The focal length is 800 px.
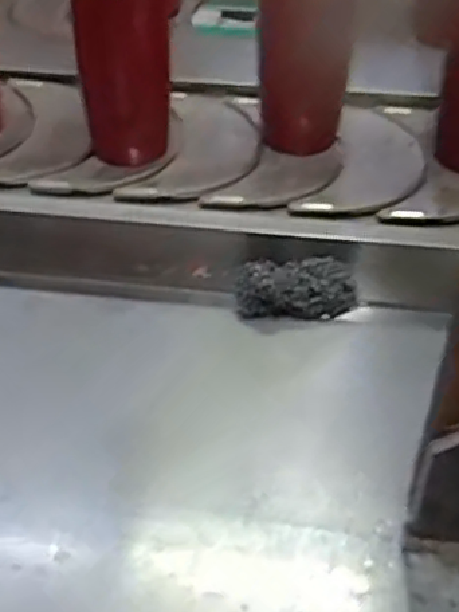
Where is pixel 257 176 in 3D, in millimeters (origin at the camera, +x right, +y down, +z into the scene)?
(24, -115, 699)

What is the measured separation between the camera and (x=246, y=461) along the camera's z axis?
1.826 feet

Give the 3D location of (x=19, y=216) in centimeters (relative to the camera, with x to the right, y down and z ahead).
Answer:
(-17.9, -7.6, 67.2)

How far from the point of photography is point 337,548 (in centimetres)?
48.9

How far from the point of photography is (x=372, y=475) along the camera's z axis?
53.4cm

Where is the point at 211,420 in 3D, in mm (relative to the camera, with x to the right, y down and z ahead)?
(-13, 80, 578)

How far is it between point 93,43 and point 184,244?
0.593 ft

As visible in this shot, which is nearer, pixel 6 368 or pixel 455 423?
pixel 455 423

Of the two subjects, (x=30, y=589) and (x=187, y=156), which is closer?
(x=30, y=589)

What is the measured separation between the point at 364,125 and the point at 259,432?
13.28 inches

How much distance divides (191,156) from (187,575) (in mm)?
398

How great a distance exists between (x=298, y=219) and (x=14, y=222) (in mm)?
243

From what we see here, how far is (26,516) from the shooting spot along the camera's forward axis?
50.0cm

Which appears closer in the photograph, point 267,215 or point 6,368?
point 6,368

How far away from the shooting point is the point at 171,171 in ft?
2.377

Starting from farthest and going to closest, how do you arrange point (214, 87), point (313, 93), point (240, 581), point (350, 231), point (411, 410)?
point (214, 87)
point (313, 93)
point (350, 231)
point (411, 410)
point (240, 581)

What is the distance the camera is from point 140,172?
0.711m

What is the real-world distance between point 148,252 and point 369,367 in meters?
0.207

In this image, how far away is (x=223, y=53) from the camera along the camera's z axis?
3.015 feet

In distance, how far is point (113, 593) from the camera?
0.461 meters

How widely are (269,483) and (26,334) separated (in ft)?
0.707

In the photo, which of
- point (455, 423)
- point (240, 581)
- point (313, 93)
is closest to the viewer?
point (455, 423)

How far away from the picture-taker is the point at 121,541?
48.6 centimetres
